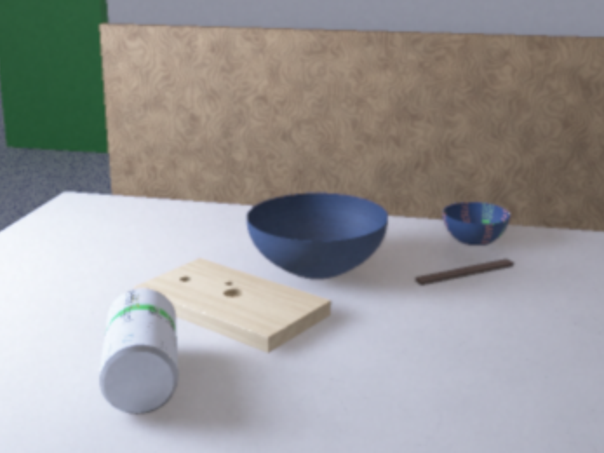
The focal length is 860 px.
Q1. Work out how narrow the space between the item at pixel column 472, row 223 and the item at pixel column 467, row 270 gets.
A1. Around 0.045 m.

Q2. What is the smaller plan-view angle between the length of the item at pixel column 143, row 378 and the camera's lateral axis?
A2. Around 81 deg.

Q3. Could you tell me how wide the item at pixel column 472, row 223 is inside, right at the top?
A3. Around 0.083 m.

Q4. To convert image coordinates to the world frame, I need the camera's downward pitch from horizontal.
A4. Around 21 deg.

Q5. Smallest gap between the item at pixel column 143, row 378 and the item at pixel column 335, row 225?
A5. Around 0.158 m.

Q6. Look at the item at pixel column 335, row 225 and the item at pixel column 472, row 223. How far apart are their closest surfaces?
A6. Around 0.103 m.

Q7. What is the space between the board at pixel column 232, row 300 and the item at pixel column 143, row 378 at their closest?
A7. Around 0.046 m.

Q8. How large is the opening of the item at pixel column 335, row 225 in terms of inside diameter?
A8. Around 0.167 m.

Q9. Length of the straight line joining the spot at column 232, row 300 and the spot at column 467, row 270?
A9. Around 0.288 m.

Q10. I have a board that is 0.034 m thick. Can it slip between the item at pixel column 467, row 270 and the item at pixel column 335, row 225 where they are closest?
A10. Yes.

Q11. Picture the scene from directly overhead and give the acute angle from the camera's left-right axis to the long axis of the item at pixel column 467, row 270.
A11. Around 24 deg.

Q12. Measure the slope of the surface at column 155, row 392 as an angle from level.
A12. Around 89 deg.

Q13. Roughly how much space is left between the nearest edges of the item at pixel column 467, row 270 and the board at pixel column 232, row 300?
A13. Around 0.129 m.

